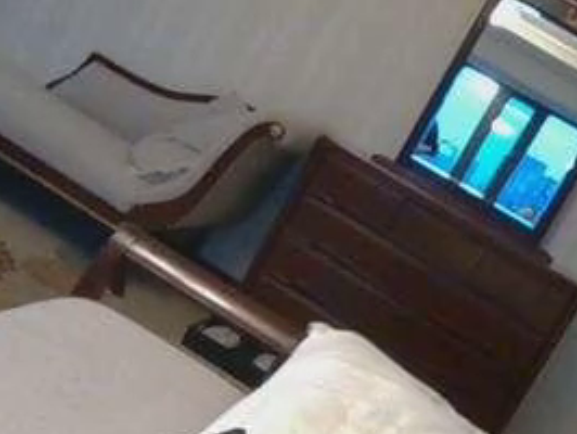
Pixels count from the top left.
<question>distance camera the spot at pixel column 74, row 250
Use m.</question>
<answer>~3.341m</answer>
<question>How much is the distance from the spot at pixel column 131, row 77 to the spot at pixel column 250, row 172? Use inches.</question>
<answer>~36.3in</answer>
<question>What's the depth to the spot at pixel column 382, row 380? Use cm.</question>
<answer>~156.4cm</answer>
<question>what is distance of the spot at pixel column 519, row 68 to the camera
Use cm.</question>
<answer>~347.8cm</answer>
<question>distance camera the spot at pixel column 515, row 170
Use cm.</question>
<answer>~350.1cm</answer>
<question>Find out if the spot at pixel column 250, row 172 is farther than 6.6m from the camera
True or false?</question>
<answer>false</answer>
